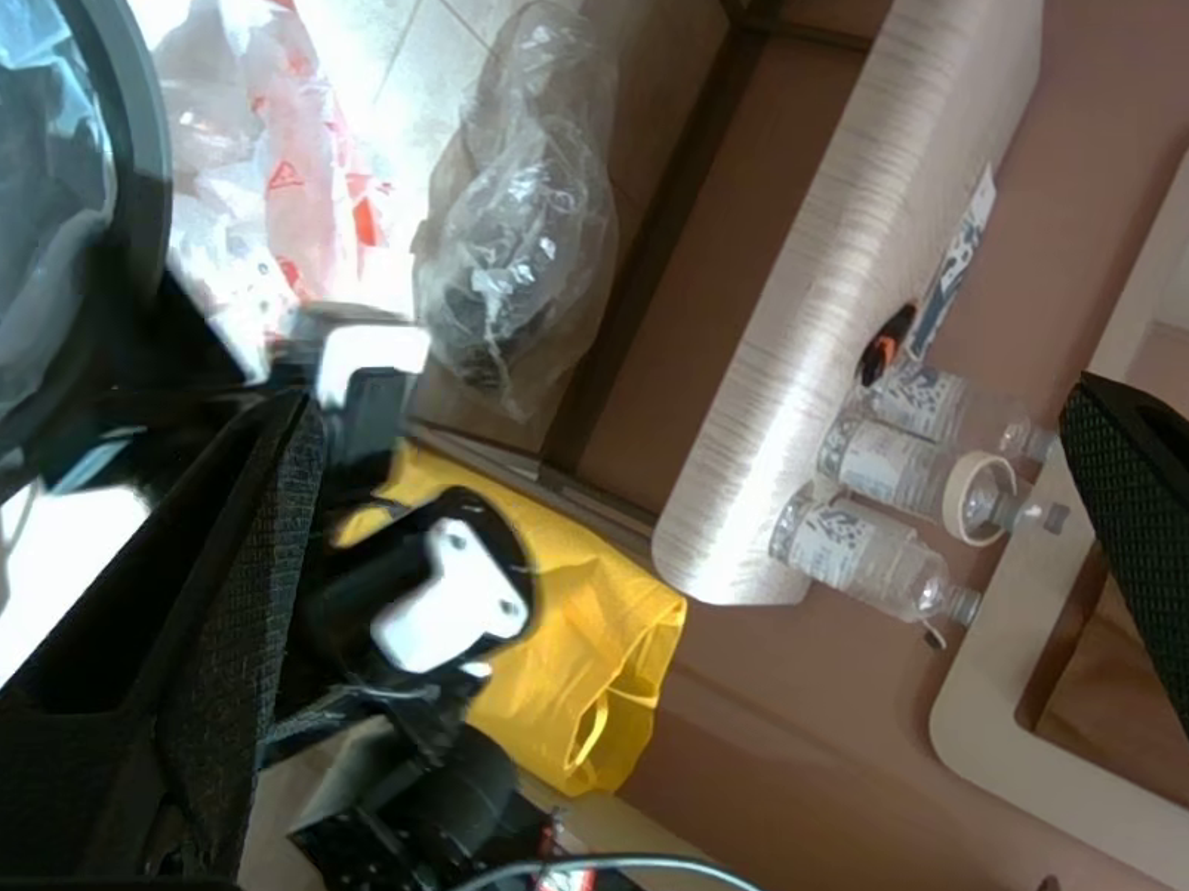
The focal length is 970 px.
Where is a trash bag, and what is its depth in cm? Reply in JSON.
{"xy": [511, 268], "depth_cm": 83.8}
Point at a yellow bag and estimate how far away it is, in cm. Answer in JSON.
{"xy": [570, 697], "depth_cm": 85.5}
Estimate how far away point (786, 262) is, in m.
0.767
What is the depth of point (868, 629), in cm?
105.6
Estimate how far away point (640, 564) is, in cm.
85.1
